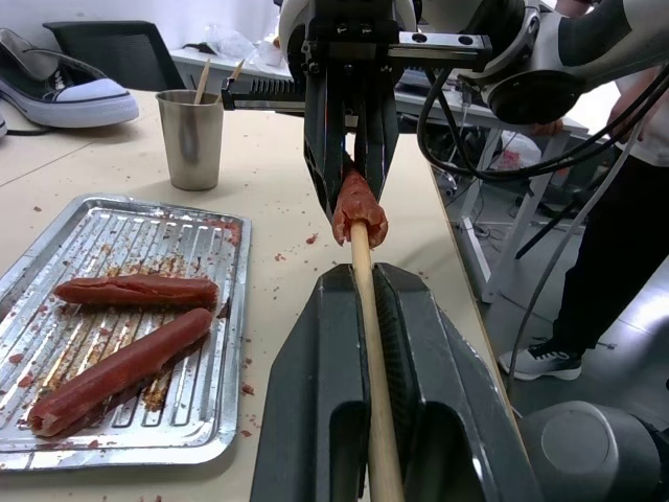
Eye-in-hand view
measured depth of the point at [146, 370] ... 0.206 m
the wooden skewer @ [375, 345] distance to camera ... 0.078 m
the metal cup @ [191, 137] camera depth ... 0.397 m
camera depth of the point at [338, 212] ... 0.129 m
the point at [256, 235] z distance from camera ... 0.358 m
lens-to-point at [130, 264] distance ... 0.289 m
